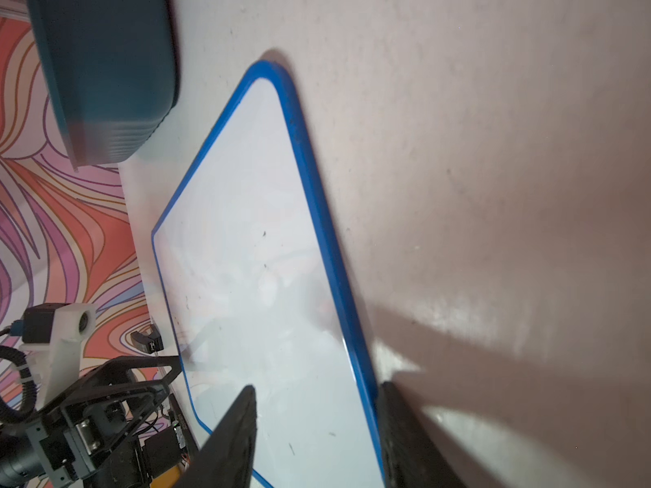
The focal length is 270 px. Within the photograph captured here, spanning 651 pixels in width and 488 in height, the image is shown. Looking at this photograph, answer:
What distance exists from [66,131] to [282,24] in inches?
6.67

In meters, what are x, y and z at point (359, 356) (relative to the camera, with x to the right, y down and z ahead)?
(0.013, 0.041, 0.106)

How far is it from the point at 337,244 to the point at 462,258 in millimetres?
46

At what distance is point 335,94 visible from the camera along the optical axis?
88mm

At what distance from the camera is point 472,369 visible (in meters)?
0.076

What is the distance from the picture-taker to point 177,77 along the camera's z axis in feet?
0.644

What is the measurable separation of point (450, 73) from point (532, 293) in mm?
49

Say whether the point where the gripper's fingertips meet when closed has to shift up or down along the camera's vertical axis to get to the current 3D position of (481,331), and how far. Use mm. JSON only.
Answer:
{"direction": "up", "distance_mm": 30}

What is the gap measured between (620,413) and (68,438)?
37.2 cm

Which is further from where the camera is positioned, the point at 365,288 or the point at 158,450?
the point at 158,450

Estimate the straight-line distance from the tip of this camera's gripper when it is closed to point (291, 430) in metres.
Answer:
0.095

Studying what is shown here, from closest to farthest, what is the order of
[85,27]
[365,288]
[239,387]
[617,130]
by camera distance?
[617,130], [365,288], [85,27], [239,387]

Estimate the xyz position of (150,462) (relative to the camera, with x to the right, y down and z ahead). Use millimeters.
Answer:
(-310, 360, 476)

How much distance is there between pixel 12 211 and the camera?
532 millimetres

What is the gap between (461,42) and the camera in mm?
60

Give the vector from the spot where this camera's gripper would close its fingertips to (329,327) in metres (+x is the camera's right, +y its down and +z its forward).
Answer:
(0.003, -0.016, 0.025)

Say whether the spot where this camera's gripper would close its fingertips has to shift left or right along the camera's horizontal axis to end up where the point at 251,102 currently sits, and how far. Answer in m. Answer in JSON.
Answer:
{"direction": "left", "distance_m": 0.032}

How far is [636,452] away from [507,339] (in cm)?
2.6

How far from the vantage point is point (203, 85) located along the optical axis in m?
0.166

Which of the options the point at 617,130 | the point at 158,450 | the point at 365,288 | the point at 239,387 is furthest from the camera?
the point at 158,450

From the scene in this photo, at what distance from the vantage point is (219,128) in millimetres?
157

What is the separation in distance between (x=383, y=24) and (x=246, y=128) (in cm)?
8.0

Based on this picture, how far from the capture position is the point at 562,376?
61 mm

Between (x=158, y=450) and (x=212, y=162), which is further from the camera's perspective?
(x=158, y=450)

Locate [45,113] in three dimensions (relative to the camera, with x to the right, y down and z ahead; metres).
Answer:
(-0.571, -0.249, 0.544)

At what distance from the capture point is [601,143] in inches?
1.92
